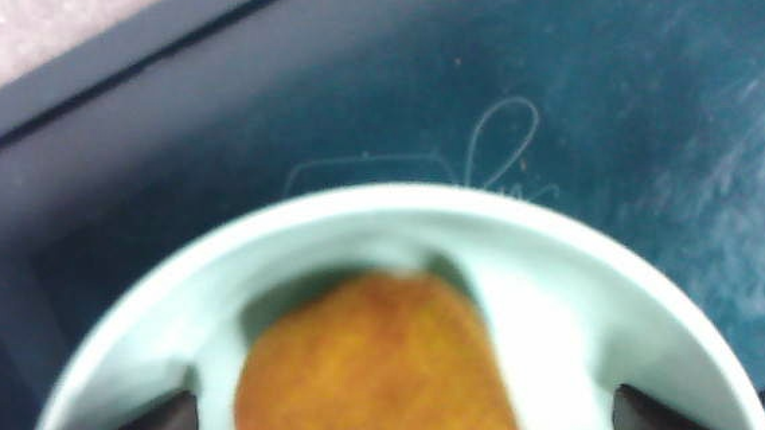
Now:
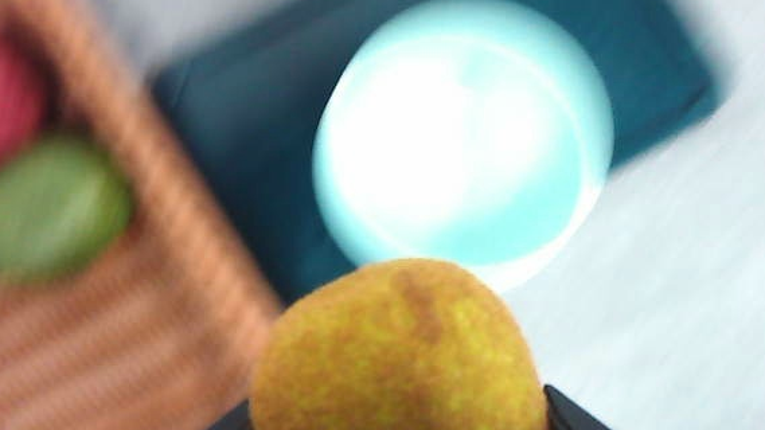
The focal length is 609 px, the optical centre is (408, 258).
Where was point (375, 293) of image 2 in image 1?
moved
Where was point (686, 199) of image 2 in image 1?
out of view
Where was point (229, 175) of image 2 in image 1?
out of view
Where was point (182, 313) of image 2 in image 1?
out of view
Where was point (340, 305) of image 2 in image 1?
moved
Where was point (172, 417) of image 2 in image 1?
out of view
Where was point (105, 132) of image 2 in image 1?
out of view
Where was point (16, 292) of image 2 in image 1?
out of view
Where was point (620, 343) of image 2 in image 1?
out of view
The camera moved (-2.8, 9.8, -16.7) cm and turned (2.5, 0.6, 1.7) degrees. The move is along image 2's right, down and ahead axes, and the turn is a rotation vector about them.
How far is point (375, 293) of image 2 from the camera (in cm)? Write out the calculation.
Match in image 1: it moved, so can't triangulate
Depth by eye ~ 10.9 cm
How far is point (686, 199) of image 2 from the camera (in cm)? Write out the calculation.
Match in image 1: out of view, so can't triangulate
Depth by eye ~ 32.7 cm
